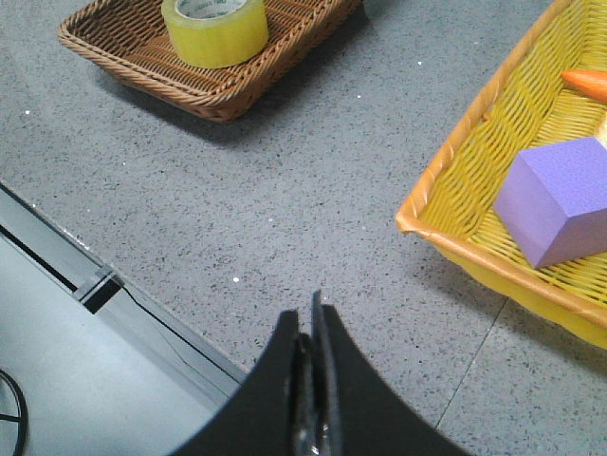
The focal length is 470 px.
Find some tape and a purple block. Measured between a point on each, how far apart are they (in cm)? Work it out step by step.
Tape: pixel (215, 33), depth ~ 48.5 cm
Purple block: pixel (551, 203), depth ~ 29.8 cm
Gap across the image ~ 30.5 cm
Depth gap = 48.5 - 29.8 = 18.7 cm
Distance = sqrt(gap across the image**2 + depth gap**2) = sqrt(30.5**2 + 18.7**2) = 35.8 cm
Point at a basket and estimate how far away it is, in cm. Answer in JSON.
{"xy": [120, 35], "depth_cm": 54.7}
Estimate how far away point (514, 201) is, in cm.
33.4
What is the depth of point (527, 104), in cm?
41.4
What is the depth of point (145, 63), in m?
0.543
